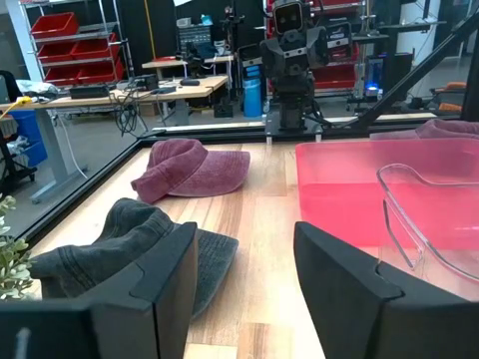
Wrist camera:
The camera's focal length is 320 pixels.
Prompt: If the camera swivels sideways, in which direction, left or right, does the dark cloth @ (72,268) get centred before it is lost?
Response: left

Prompt: If someone accidentally deleted half the image and the part of the dark cloth @ (72,268) survived, which half went, right or left?
Response: right

